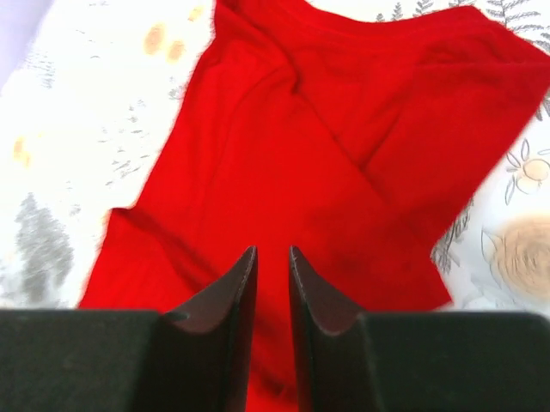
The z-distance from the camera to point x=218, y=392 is 6.6 centimeters.
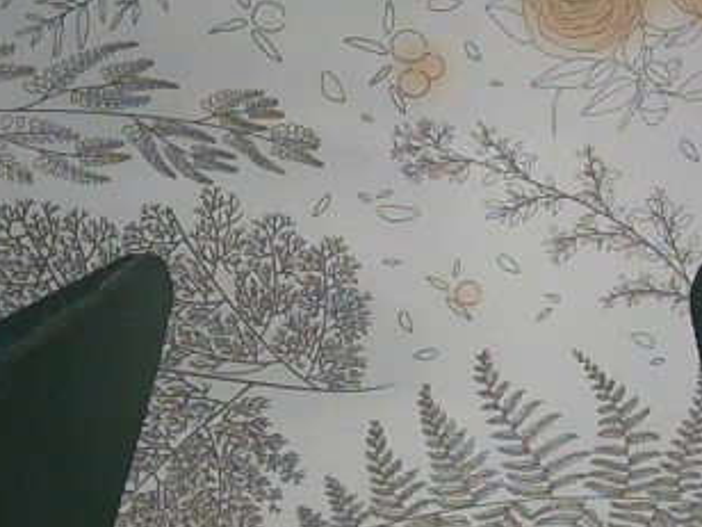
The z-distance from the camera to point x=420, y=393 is 26.3 centimeters.
